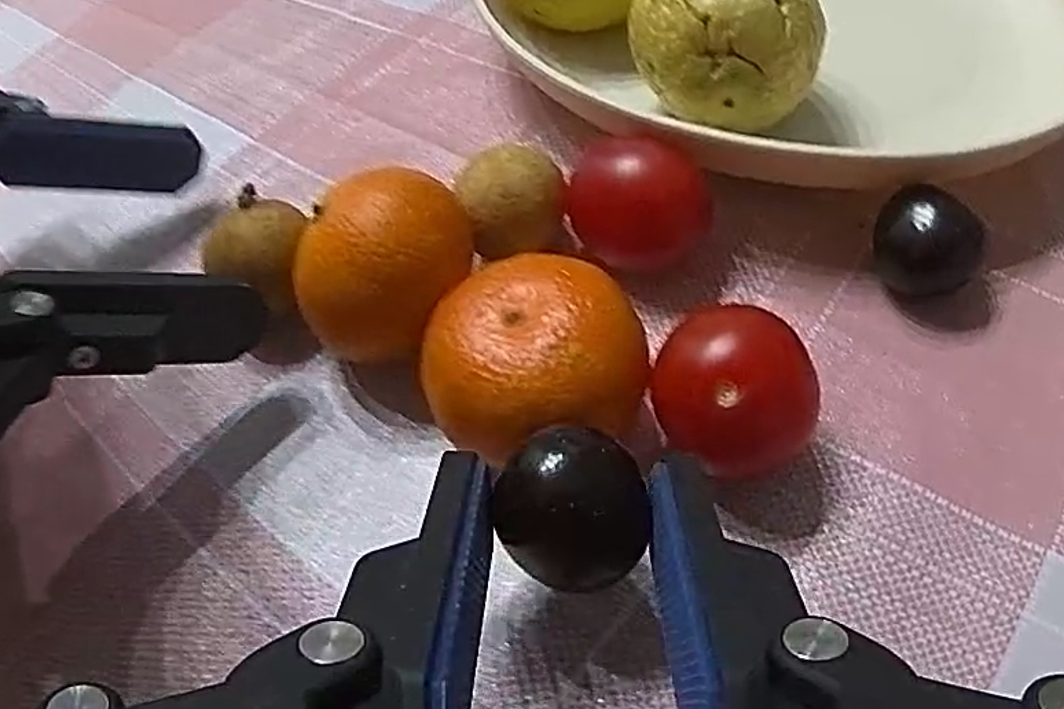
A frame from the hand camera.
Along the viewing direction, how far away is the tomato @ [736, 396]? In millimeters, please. ~128 millimeters
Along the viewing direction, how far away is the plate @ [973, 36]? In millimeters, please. ~226 millimeters
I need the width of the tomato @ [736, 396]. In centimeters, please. ~2.6 centimeters
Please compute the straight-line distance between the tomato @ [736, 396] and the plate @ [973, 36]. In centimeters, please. ~16.5 centimeters
